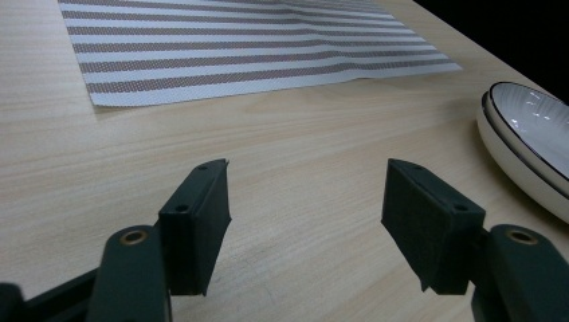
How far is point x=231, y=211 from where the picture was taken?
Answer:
15.2 centimeters
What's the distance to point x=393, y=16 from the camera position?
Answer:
46.8 centimeters
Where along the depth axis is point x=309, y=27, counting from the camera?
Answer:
33.5 centimeters
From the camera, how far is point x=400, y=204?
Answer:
9.1 centimeters
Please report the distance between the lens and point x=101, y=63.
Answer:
19.3 centimeters
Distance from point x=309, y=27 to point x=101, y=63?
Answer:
22.5 centimeters
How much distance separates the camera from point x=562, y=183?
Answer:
20.3 centimeters
